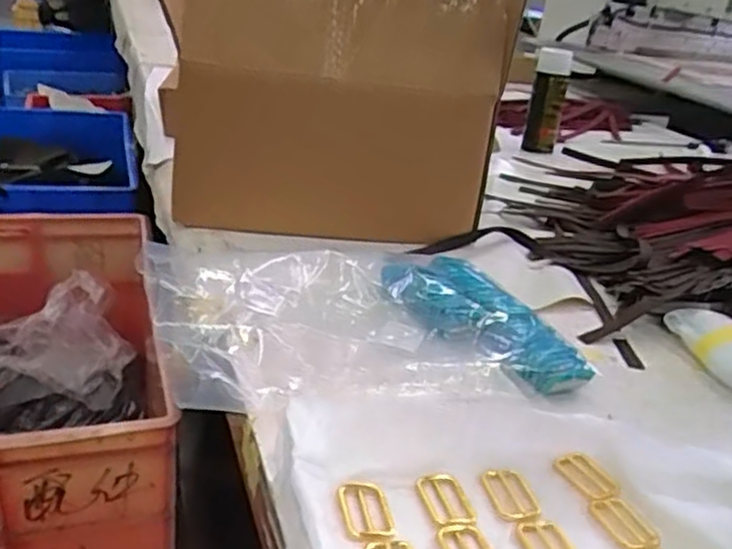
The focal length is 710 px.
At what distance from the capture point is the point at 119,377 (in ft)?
5.164

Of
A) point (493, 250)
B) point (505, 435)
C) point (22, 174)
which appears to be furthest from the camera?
point (22, 174)

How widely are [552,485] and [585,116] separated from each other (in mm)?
1398

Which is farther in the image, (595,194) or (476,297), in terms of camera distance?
(595,194)

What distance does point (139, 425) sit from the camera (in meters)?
0.995

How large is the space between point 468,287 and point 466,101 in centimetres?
25.3

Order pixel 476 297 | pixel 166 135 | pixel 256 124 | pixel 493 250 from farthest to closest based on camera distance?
1. pixel 166 135
2. pixel 256 124
3. pixel 493 250
4. pixel 476 297

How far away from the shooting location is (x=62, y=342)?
148.9 cm

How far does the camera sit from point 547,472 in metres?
0.511

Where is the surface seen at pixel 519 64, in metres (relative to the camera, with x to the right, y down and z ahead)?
(0.463, -0.634, 2.162)

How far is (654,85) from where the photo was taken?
6.758 ft

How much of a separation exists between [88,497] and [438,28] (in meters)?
0.810

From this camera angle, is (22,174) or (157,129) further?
(22,174)

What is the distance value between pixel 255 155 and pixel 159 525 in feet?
1.929

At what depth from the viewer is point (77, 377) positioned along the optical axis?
148.1 cm

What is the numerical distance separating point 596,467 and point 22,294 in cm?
148.7

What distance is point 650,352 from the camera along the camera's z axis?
70.9 cm

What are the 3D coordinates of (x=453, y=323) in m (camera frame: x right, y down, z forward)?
(0.079, 0.044, 0.651)

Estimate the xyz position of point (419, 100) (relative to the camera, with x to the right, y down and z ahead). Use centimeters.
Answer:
(6.6, -21.7, 89.3)

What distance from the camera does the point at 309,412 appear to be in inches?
19.56

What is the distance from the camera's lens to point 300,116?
1.016 meters

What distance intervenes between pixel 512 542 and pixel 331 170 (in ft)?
2.388

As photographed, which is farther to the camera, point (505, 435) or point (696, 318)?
point (696, 318)
